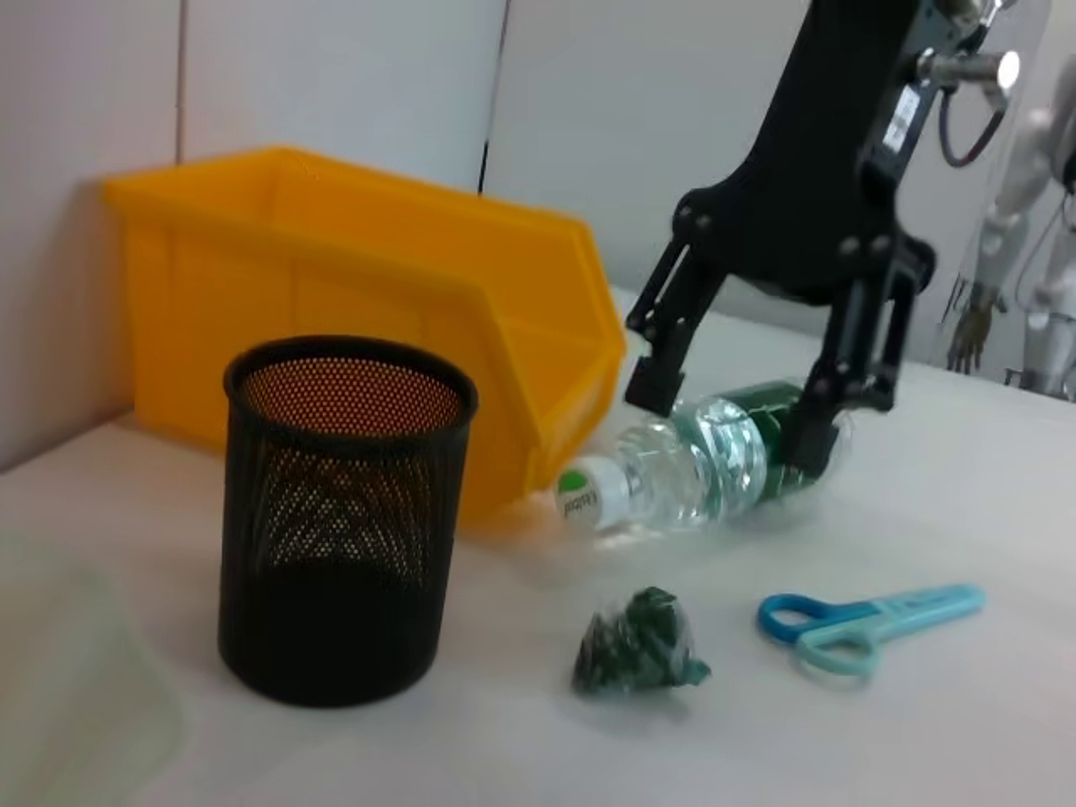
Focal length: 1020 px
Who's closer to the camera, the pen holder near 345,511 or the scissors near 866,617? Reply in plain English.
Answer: That would be the pen holder.
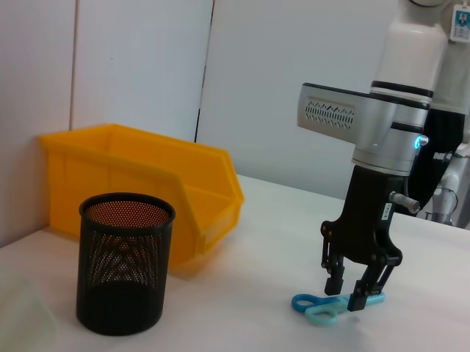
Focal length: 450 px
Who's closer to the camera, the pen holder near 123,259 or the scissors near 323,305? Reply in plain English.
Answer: That would be the pen holder.
